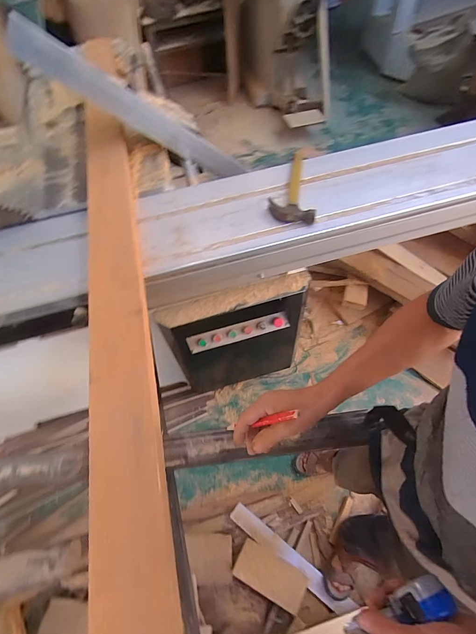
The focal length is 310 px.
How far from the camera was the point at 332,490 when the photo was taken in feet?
3.96

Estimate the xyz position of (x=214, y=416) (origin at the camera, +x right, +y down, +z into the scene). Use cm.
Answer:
(-11.0, 46.6, 141.3)

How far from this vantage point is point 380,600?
34.4cm

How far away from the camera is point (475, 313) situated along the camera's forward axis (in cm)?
27.6

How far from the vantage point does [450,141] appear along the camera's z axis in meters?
1.08

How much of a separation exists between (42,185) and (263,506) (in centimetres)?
140.8

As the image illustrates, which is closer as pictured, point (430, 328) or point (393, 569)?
point (430, 328)

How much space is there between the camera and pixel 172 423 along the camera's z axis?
54.19 inches

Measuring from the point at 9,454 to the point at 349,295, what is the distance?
5.782ft

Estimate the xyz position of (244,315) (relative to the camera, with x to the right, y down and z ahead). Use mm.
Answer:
(20, -3, 990)

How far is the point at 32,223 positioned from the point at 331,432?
39.54 inches

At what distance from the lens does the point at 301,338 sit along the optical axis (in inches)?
61.98

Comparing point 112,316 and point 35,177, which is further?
point 35,177

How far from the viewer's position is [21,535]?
113.7 cm

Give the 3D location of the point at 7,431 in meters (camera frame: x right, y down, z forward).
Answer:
(-1.023, 0.508, 1.328)

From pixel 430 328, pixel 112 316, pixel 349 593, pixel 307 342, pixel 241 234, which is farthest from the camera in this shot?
pixel 307 342

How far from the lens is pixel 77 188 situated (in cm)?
103.8

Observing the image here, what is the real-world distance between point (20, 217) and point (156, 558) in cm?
96.1

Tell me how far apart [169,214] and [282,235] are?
1.139 ft

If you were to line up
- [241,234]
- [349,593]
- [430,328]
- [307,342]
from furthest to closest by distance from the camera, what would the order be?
[307,342]
[349,593]
[241,234]
[430,328]

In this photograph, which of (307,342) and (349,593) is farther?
(307,342)

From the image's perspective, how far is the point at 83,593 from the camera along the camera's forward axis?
100.8 centimetres

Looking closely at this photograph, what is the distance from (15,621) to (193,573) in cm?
64.3
